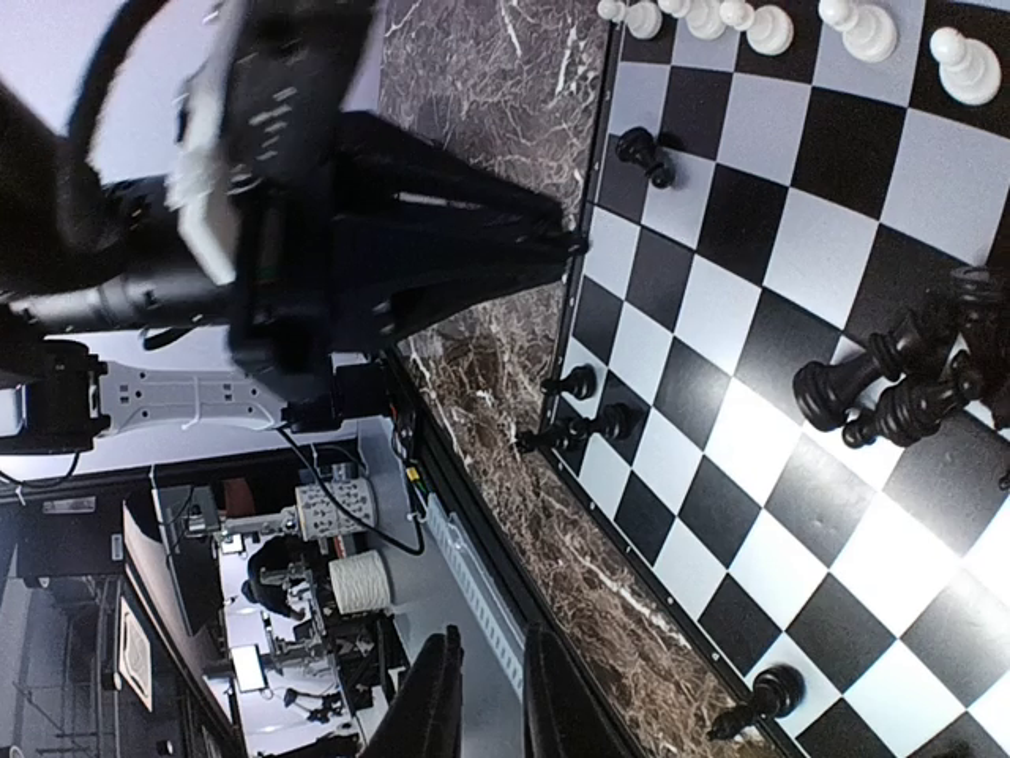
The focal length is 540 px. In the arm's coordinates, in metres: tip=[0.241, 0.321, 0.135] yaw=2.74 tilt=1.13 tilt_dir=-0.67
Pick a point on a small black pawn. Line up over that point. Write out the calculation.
Small black pawn: pixel (780, 687)
Going straight down, the gripper lands at: (816, 519)
Offset right in the image ≈ 0.007 m, after correcting for the viewing angle (in raw pixels, the point is left of the landing spot)
Offset up in the image ≈ -0.061 m
Image right, in the arm's axes = (cos(yaw), sin(yaw)) = (cos(2.74), sin(2.74)) = (-0.920, 0.391)
Image up, in the arm's axes = (-sin(yaw), cos(yaw)) = (-0.391, -0.920)
Move = offset right × image right + offset up × image up = 0.007 × (-0.920, 0.391) + (-0.061) × (-0.391, -0.920) = (0.017, 0.059) m
Target = tip + move = (0.241, 0.321) + (0.017, 0.059) = (0.258, 0.380) m
Distance to move = √(0.017² + 0.059²) = 0.061 m
Lined up before moving (within 0.02 m)? 0.061 ≥ 0.02, so no
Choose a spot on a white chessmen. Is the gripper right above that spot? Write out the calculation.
White chessmen: pixel (868, 27)
Going straight down, the gripper lands at: (816, 519)
Offset right in the image ≈ 0.017 m
Offset up in the image ≈ 0.136 m
Image right, in the arm's axes = (cos(yaw), sin(yaw)) = (cos(2.74), sin(2.74)) = (-0.920, 0.391)
Image up, in the arm's axes = (-sin(yaw), cos(yaw)) = (-0.391, -0.920)
Move = offset right × image right + offset up × image up = 0.017 × (-0.920, 0.391) + 0.136 × (-0.391, -0.920) = (-0.069, -0.118) m
Target = tip + move = (0.241, 0.321) + (-0.069, -0.118) = (0.172, 0.203) m
Distance to move = √((-0.069)² + (-0.118)²) = 0.137 m
Lined up (within 0.02 m)? 0.137 ≥ 0.02, so no
